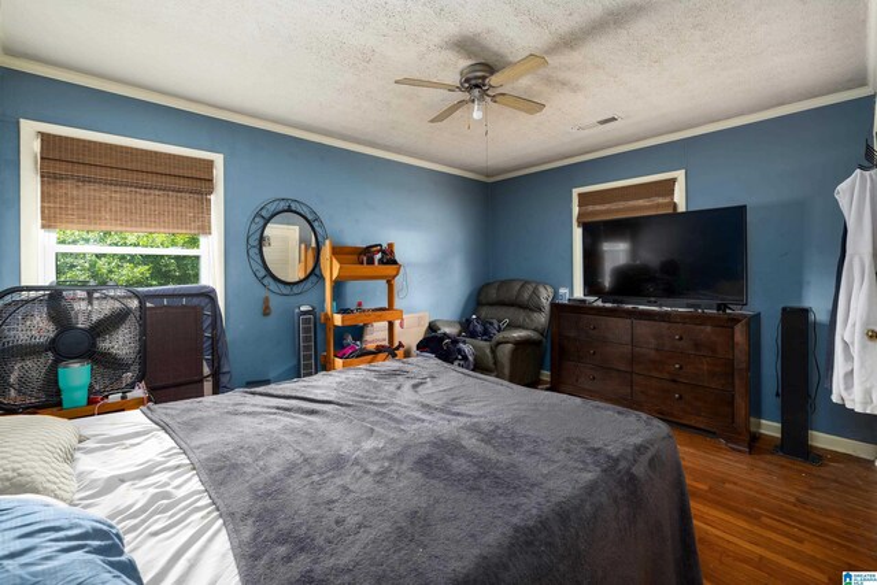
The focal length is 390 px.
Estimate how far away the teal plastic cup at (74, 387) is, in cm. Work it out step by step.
Opposite edges: (74, 360), (74, 408)
Actual span ~ 18.9 cm
Span in pixels = 408 - 360 = 48 px
Distance = focal length * actual span / span in pixels = 390 * 18.9 / 48 = 153.6 cm
